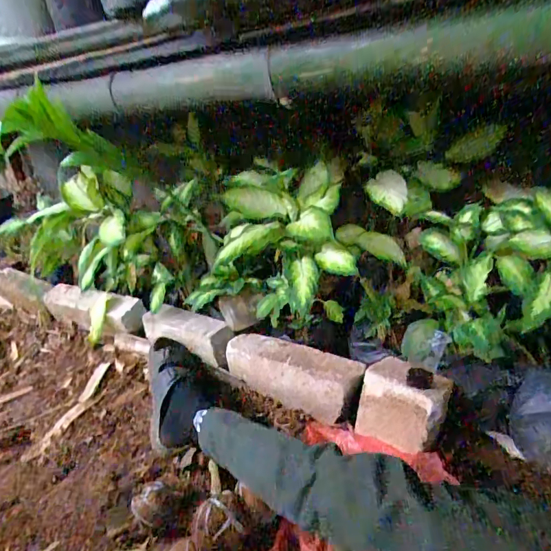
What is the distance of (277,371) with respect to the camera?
90.9 centimetres

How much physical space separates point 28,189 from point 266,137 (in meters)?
2.134

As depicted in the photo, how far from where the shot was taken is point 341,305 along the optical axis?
37.17 inches

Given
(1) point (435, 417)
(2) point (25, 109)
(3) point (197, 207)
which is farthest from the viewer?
(3) point (197, 207)

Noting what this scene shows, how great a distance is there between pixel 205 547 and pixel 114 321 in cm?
67.4

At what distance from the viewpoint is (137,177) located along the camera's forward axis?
40.57 inches

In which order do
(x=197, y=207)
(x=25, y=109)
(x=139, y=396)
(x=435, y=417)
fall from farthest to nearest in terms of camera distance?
(x=197, y=207), (x=139, y=396), (x=435, y=417), (x=25, y=109)

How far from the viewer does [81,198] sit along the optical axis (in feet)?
3.501

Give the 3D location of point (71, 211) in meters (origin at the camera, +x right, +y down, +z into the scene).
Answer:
(-0.524, -0.165, 1.102)

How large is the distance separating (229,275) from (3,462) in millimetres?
642

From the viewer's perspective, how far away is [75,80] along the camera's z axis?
69.7 cm

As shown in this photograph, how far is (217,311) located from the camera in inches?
41.52

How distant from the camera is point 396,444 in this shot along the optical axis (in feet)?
2.565

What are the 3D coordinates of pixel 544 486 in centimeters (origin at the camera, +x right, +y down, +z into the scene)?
(46.4, 36.5, 73.9)

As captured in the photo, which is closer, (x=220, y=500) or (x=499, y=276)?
(x=220, y=500)

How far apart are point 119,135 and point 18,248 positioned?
114.3 cm

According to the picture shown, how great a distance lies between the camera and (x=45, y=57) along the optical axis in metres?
0.673

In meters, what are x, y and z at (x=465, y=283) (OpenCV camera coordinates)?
(0.363, 0.015, 0.818)

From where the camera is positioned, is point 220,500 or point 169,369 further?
point 169,369

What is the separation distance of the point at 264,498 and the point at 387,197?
608mm

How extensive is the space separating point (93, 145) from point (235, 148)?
0.299 m

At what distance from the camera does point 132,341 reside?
43.13 inches

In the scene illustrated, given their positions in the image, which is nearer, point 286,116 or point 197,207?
point 286,116
